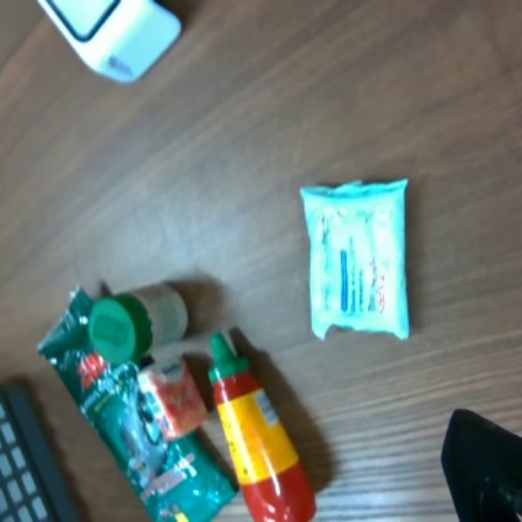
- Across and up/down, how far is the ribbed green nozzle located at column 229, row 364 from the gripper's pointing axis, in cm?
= right 0.9; down 19.8
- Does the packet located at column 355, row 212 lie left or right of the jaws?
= right
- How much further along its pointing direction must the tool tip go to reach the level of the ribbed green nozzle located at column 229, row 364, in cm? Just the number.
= 28.4
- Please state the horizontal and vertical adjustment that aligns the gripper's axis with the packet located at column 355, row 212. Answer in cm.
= right 10.4; down 4.6
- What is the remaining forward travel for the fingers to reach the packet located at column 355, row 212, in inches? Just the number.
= 10.7
